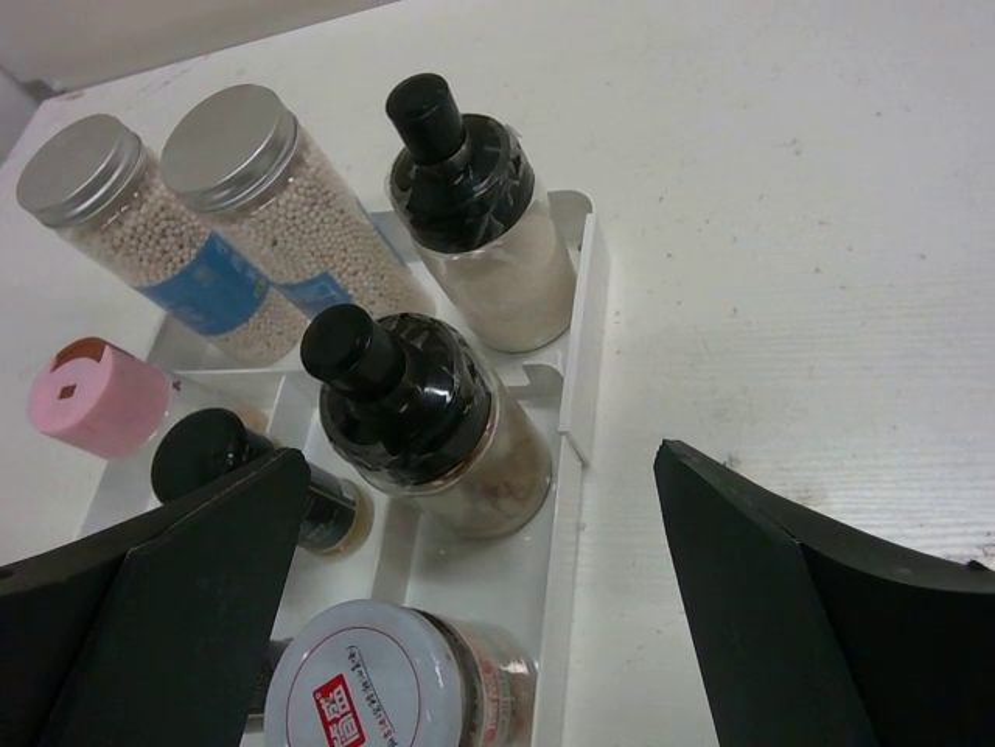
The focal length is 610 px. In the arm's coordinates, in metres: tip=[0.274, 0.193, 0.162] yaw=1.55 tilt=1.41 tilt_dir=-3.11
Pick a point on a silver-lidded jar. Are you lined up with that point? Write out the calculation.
Silver-lidded jar: at (243, 164)
Where the gripper would land if lowered straight down: (599, 579)
Offset right in the picture ≈ -0.090 m
Offset up in the picture ≈ 0.126 m
Picture right, in the arm's axes = (cos(yaw), sin(yaw)) = (cos(1.55), sin(1.55)) = (0.021, 1.000)
Picture up, in the arm's axes = (-sin(yaw), cos(yaw)) = (-1.000, 0.021)
Move = offset right * picture right + offset up * picture up = -0.090 * (0.021, 1.000) + 0.126 * (-1.000, 0.021) = (-0.128, -0.087) m
Goal = tip + move = (0.274, 0.193) + (-0.128, -0.087) = (0.146, 0.106) m
Distance to move = sqrt((-0.128)^2 + (-0.087)^2) = 0.155 m
Lined up (within 0.02 m)? 0.155 >= 0.02, so no
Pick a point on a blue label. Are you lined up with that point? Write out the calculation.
Blue label: at (215, 294)
Where the gripper would land if lowered straight down: (599, 579)
Offset right in the picture ≈ -0.179 m
Offset up in the picture ≈ 0.147 m
Picture right, in the arm's axes = (cos(yaw), sin(yaw)) = (cos(1.55), sin(1.55)) = (0.021, 1.000)
Picture up, in the arm's axes = (-sin(yaw), cos(yaw)) = (-1.000, 0.021)
Move = offset right * picture right + offset up * picture up = -0.179 * (0.021, 1.000) + 0.147 * (-1.000, 0.021) = (-0.151, -0.176) m
Goal = tip + move = (0.274, 0.193) + (-0.151, -0.176) = (0.123, 0.017) m
Distance to move = sqrt((-0.151)^2 + (-0.176)^2) = 0.232 m
Lined up (within 0.02 m)? 0.232 >= 0.02, so no
